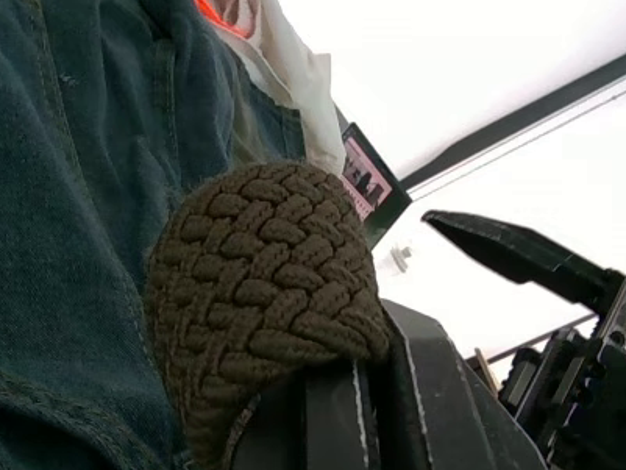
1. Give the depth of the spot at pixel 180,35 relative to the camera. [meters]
0.340m
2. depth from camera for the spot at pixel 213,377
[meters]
0.072m
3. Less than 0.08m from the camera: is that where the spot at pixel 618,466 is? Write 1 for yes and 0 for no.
0
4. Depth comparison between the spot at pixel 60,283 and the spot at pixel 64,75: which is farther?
the spot at pixel 64,75
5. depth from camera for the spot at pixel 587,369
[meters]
0.211m
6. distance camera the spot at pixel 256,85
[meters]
0.587m
